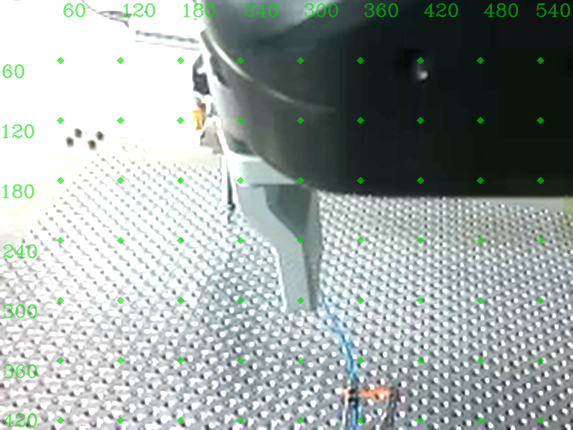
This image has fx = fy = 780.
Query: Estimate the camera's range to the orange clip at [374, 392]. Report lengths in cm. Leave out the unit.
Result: 69.2
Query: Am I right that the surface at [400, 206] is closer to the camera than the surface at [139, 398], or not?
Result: nope
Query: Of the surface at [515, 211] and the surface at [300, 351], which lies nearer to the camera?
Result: surface at [300, 351]
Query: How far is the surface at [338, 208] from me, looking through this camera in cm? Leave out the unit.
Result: 99.0
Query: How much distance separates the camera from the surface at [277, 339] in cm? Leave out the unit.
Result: 76.4
